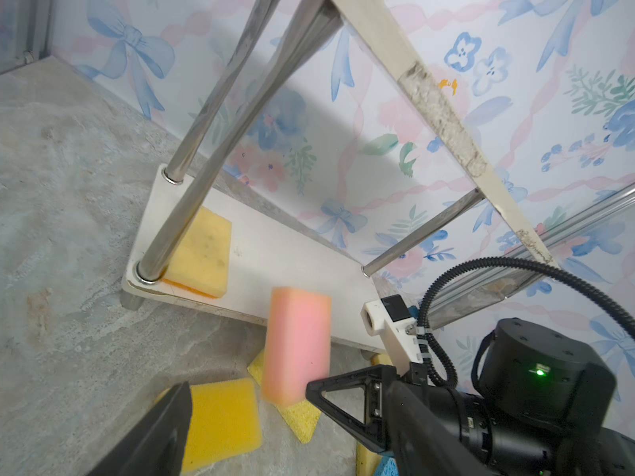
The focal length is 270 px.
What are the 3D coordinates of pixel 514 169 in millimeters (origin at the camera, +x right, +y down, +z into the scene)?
(475, -154, 714)

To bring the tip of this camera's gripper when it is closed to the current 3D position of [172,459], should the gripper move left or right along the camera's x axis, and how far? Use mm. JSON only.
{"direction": "left", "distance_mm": 32}

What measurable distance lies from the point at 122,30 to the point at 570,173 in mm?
1021

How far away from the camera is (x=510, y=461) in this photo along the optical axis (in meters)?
0.23

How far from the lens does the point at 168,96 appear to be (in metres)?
0.51

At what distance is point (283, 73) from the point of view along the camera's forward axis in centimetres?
15.4

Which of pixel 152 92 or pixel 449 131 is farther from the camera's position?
pixel 152 92

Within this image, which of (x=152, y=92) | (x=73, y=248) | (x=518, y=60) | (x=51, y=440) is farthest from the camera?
(x=518, y=60)

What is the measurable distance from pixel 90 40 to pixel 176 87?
14.9 centimetres

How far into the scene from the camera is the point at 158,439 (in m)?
0.07

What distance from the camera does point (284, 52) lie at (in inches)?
5.89

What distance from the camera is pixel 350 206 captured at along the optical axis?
28.76 inches

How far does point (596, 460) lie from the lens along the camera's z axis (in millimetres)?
211

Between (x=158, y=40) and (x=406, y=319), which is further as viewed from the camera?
(x=158, y=40)

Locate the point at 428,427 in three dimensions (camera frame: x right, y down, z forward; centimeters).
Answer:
(2.9, 4.7, 7.3)

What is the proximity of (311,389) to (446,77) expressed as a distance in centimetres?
58.9

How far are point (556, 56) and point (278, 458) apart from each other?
2.622 feet

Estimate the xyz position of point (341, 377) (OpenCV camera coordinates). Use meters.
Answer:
(0.023, 0.133, 0.272)

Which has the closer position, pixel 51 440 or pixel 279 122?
pixel 51 440

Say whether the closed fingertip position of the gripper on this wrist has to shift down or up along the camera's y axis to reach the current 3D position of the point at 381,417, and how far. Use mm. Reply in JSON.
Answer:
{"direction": "down", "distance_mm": 98}

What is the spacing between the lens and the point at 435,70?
0.55 meters

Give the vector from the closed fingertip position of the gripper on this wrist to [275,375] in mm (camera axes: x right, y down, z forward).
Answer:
(-31, 73, 162)

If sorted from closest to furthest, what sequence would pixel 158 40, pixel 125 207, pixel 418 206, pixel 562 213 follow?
pixel 125 207, pixel 158 40, pixel 418 206, pixel 562 213

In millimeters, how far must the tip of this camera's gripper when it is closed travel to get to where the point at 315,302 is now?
212

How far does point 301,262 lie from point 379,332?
20.4 cm

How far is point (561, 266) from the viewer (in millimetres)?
813

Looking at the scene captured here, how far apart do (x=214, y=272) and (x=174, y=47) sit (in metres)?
0.42
